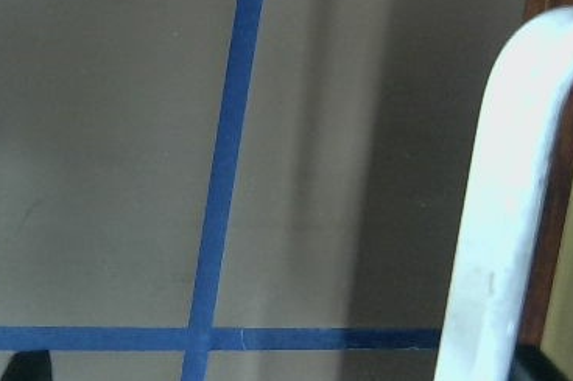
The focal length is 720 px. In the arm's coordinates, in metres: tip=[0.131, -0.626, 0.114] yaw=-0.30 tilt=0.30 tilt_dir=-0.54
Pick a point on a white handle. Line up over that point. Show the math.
White handle: pixel (495, 241)
Where the gripper would land: (155, 201)
Error right in the picture ≈ 0.036 m
Error up in the picture ≈ 0.034 m, after correcting for the viewing angle (in raw pixels, the point is below the landing spot)
Picture right, in the arm's axes = (cos(yaw), sin(yaw)) = (cos(-0.30), sin(-0.30)) = (0.955, -0.296)
Picture up, in the arm's axes = (-sin(yaw), cos(yaw)) = (0.296, 0.955)
Move = error right × picture right + error up × picture up = 0.036 × (0.955, -0.296) + 0.034 × (0.296, 0.955) = (0.044, 0.022) m
New position = tip + move = (0.131, -0.626) + (0.044, 0.022) = (0.175, -0.604) m
Distance to move = √(0.044² + 0.022²) = 0.049 m
Lined up to begin with (within 0.02 m)? 0.049 ≥ 0.02, so no
